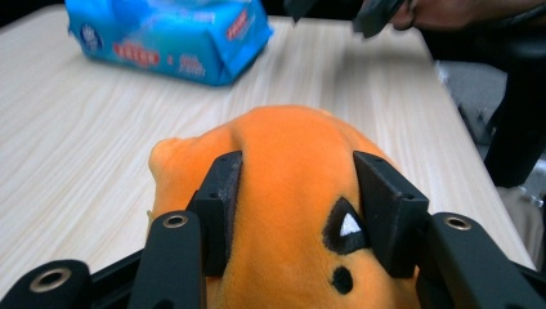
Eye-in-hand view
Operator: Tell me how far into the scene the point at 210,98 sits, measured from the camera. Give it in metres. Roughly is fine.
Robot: Looks like 0.29 metres.
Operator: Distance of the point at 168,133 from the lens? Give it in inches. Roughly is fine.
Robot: It's roughly 10 inches from the lens.
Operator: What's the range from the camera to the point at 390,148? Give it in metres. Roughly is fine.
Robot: Maybe 0.24 metres.
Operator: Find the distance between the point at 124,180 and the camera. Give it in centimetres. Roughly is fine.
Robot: The depth is 21 centimetres.
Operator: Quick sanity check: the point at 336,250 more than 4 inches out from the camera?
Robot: No.
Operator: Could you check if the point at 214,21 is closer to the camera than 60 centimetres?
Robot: Yes.
